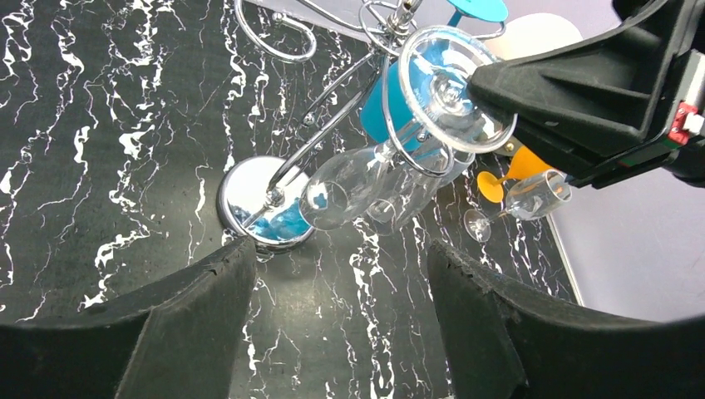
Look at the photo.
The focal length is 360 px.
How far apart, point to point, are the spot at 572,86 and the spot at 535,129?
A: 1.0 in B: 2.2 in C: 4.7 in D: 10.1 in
A
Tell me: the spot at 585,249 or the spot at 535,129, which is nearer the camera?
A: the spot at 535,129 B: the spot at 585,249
A
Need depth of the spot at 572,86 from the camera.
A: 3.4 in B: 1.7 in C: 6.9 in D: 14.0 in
C
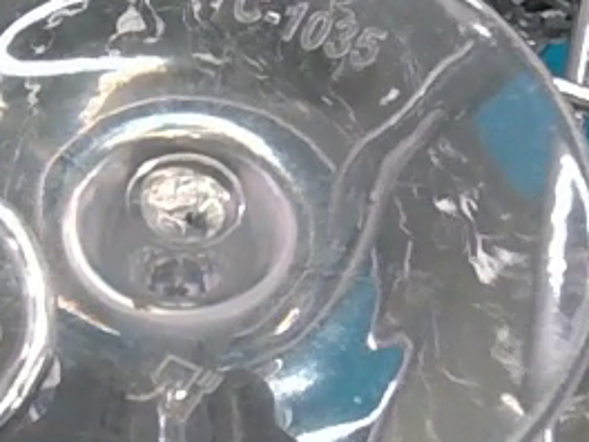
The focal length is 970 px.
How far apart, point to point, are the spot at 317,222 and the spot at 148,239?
0.6 in.
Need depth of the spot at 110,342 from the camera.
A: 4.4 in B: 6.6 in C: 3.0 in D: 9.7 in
C
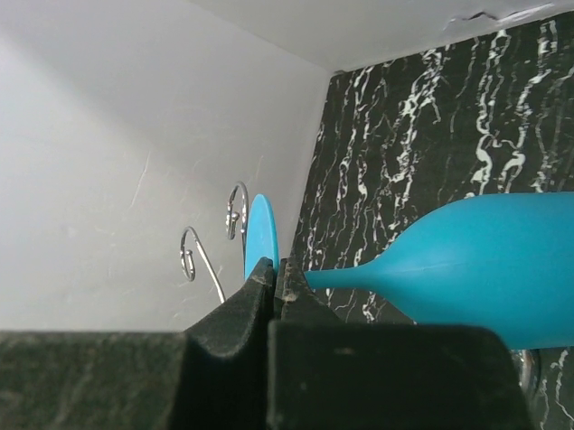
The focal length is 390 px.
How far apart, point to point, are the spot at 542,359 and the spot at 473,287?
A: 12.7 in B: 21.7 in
A
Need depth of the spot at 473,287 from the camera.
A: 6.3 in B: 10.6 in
A
